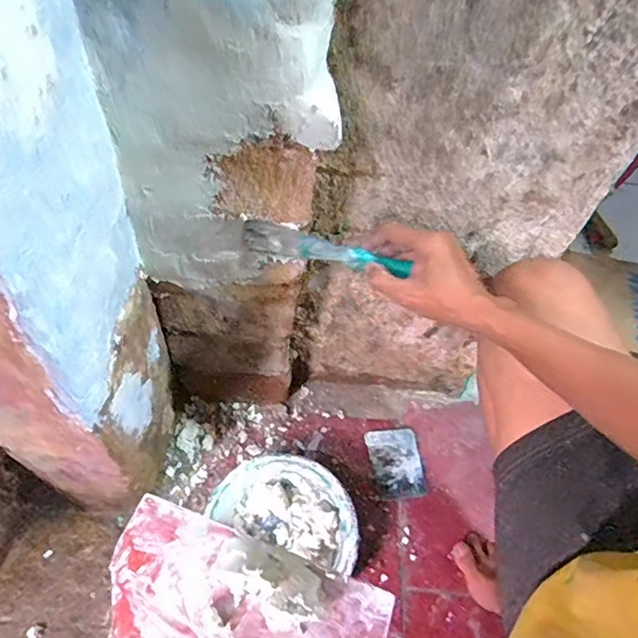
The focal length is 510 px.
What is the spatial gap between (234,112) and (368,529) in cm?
57.8

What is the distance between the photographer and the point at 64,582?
0.646 metres

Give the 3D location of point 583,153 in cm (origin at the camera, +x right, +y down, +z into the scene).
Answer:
(23.7, -14.8, 47.4)

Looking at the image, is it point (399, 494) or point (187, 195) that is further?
point (399, 494)

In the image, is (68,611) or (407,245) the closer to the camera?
(407,245)

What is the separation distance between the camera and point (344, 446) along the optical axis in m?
0.785

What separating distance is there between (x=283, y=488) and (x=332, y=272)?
32.9 centimetres

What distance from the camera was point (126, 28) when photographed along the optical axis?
13.35 inches

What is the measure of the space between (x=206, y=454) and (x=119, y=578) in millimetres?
391

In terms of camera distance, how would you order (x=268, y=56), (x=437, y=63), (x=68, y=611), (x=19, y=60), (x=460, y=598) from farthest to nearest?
(x=460, y=598), (x=68, y=611), (x=437, y=63), (x=268, y=56), (x=19, y=60)

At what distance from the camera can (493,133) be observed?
45.8 centimetres

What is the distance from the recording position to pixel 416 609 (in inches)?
26.60

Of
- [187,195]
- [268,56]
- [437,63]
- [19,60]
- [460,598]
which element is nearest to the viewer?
[19,60]

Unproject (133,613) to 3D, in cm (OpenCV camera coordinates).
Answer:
(-13.4, 21.3, 35.9)

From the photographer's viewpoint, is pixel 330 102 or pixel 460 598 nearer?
pixel 330 102

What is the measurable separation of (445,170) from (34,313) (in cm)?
37.5

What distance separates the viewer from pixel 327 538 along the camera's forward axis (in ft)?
2.195

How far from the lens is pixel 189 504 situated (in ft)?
2.360

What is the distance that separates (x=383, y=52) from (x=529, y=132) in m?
0.152

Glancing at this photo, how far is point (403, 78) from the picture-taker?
16.49 inches

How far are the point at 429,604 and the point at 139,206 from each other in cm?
61.4

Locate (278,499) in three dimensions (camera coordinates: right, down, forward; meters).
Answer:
(-0.058, 0.256, 0.717)

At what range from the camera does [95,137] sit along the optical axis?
0.383 m
